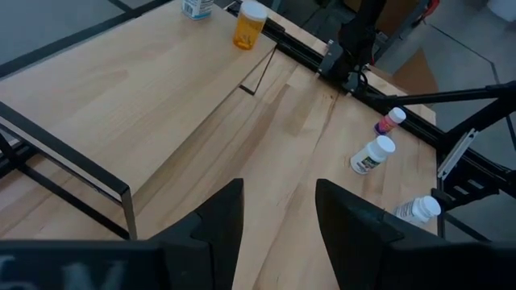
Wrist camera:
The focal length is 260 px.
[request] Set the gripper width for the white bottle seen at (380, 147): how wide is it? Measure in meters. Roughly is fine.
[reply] 0.05 m
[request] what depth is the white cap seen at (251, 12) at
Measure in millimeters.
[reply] 414 mm
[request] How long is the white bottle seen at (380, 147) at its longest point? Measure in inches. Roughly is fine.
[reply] 4 in
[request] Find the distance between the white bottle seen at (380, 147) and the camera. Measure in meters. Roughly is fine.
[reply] 0.54 m
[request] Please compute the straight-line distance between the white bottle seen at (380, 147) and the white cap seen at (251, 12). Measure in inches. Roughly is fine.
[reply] 14 in
